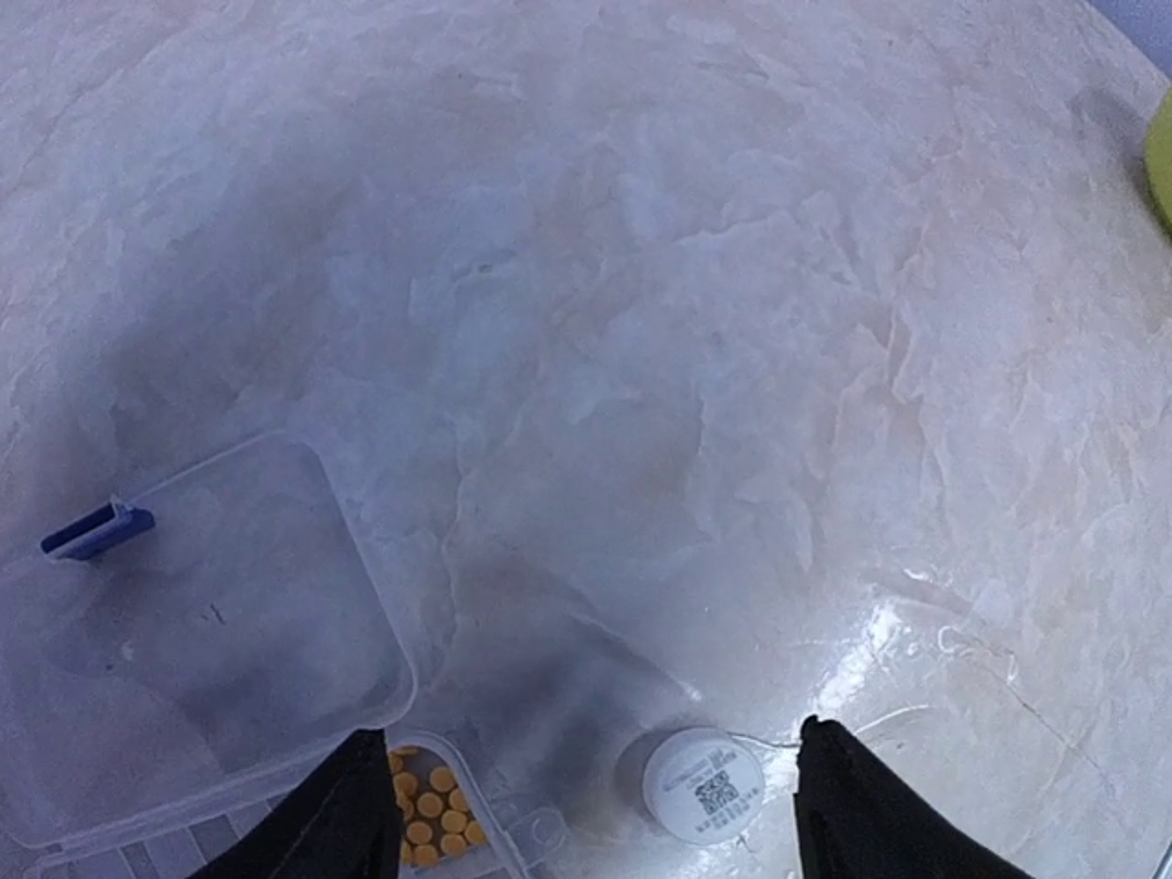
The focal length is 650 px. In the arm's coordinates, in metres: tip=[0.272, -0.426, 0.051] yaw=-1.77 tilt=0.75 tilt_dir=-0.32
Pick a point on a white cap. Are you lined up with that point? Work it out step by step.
White cap: at (702, 779)
Where the gripper would land if lowered straight down: (574, 723)
Gap right in the image ≈ 0.027 m
Gap up in the image ≈ -0.013 m
Image right, in the arm's axes = (cos(yaw), sin(yaw)) = (cos(-1.77), sin(-1.77)) = (-0.198, -0.980)
Image up, in the arm's axes = (-sin(yaw), cos(yaw)) = (0.980, -0.198)
Move = gap right × image right + gap up × image up = 0.027 × (-0.198, -0.980) + (-0.013) × (0.980, -0.198) = (-0.018, -0.024) m
Target = tip + move = (0.272, -0.426) + (-0.018, -0.024) = (0.254, -0.450) m
Distance to move = √((-0.018)² + (-0.024)²) = 0.030 m
Lined up (within 0.02 m)? 0.030 ≥ 0.02, so no
